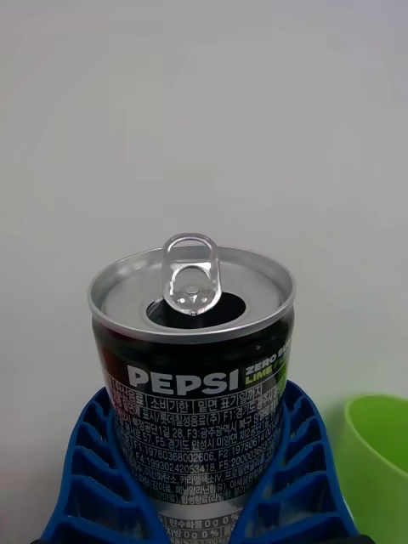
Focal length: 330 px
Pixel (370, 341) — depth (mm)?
Pixel (370, 341) sits about 390mm away.
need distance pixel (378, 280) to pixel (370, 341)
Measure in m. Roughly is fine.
Somewhere around 0.08m.
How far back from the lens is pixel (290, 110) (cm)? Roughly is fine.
28cm.
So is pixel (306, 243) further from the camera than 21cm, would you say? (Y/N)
Y.
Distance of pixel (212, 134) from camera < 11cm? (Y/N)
N.
